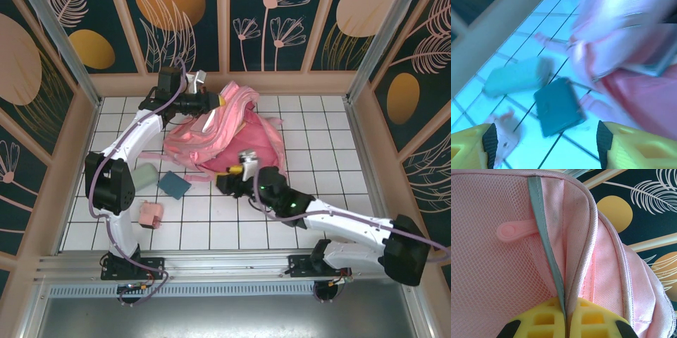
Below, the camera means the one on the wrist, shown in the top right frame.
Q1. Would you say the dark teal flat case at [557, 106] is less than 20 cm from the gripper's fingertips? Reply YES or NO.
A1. NO

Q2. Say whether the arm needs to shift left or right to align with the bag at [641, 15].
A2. right

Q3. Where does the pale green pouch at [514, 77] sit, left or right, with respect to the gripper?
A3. left

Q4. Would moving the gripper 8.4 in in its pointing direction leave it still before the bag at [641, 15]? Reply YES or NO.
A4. NO

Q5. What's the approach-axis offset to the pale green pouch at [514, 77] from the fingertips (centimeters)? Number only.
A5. 31.4

